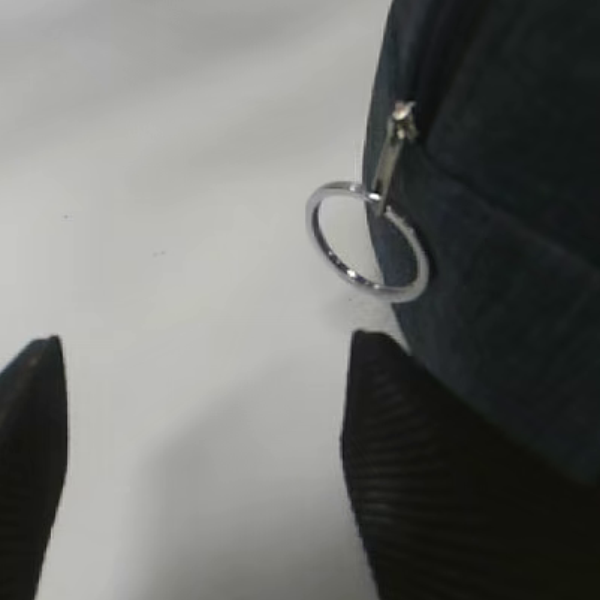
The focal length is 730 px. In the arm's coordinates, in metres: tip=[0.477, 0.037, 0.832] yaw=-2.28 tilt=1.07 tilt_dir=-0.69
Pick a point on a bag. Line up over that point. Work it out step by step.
Bag: pixel (539, 171)
Where the gripper would land: (210, 516)
Gap right in the picture ~ 0.050 m
Gap up in the picture ~ 0.020 m
Picture right, in the arm's axes = (cos(yaw), sin(yaw)) = (cos(-2.28), sin(-2.28)) = (-0.651, -0.759)
Picture up, in the arm's axes = (-sin(yaw), cos(yaw)) = (0.759, -0.651)
Move = gap right * picture right + gap up * picture up = 0.050 * (-0.651, -0.759) + 0.020 * (0.759, -0.651) = (-0.017, -0.051) m
Goal = tip + move = (0.477, 0.037) + (-0.017, -0.051) = (0.460, -0.014) m
Length of the move = sqrt((-0.017)**2 + (-0.051)**2) = 0.054 m
Already lined up (within 0.02 m)? 0.054 >= 0.02, so no
